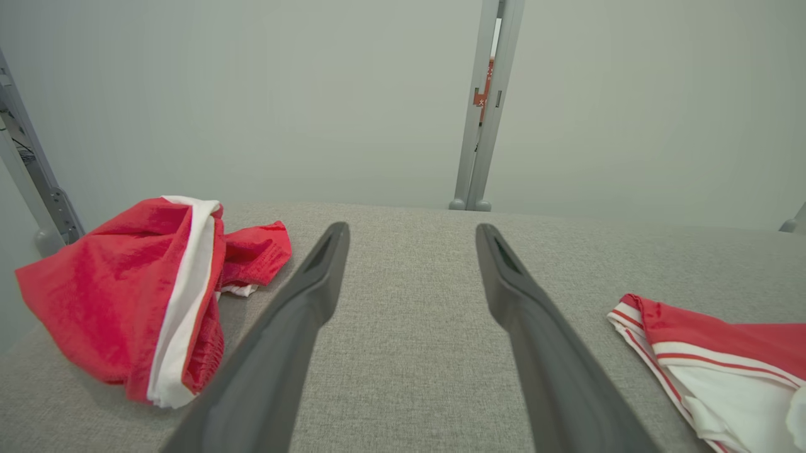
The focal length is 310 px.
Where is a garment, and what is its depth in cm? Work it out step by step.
Position in the image: (121, 294)
Edges: (84, 369), (195, 199)
Size in the image = sqrt((195 - 84)**2 + (369 - 199)**2) = 203 px
True size ~ 11.5 cm
Distance = focal length * true size / size in the image = 310 * 11.5 / 203 = 17.6 cm
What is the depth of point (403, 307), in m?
0.261
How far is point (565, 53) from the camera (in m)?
0.613
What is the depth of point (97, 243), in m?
0.211
